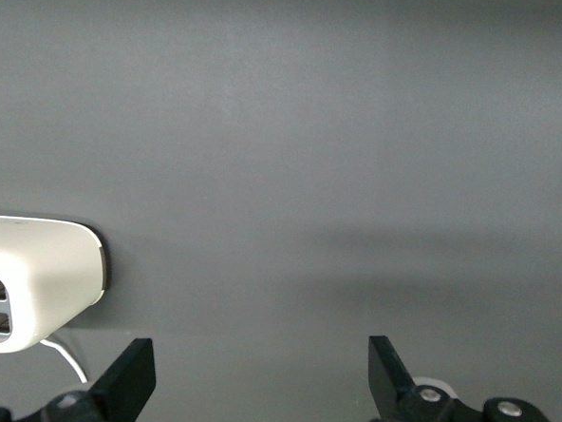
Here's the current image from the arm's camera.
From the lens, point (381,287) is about 55 centimetres away.
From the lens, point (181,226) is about 55 centimetres away.
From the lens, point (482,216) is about 51 centimetres away.
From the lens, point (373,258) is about 54 centimetres away.
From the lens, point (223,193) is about 54 centimetres away.
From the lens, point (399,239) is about 53 centimetres away.
